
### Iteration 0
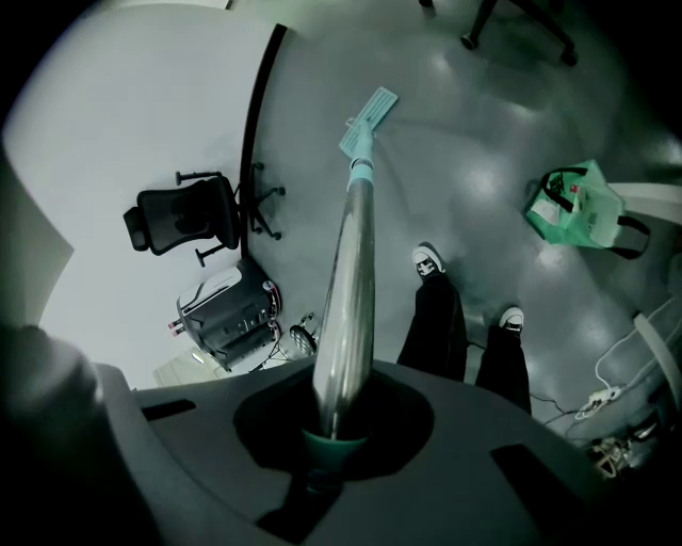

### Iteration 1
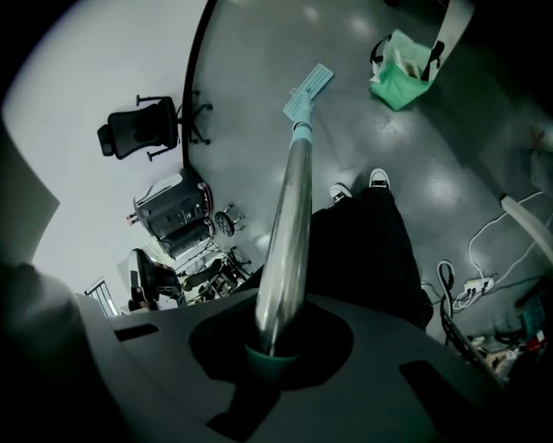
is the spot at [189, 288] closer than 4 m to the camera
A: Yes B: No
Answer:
A
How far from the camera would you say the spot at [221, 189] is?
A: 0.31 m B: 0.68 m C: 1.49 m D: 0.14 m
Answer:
C
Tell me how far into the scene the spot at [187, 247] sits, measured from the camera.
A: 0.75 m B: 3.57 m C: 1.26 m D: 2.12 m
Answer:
D
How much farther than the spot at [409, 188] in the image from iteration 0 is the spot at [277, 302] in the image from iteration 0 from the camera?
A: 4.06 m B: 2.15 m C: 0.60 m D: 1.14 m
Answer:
D
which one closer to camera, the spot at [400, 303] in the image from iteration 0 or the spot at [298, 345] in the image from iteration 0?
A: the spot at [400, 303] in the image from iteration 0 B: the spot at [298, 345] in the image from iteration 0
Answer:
A
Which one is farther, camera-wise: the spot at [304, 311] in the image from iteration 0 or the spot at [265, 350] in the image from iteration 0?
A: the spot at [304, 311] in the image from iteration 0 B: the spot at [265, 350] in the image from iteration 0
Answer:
B
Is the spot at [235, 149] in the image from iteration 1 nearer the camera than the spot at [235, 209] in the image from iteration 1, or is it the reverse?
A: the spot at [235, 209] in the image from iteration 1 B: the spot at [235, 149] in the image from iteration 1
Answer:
B
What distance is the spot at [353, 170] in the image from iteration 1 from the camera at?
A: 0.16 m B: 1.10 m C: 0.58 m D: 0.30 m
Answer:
C
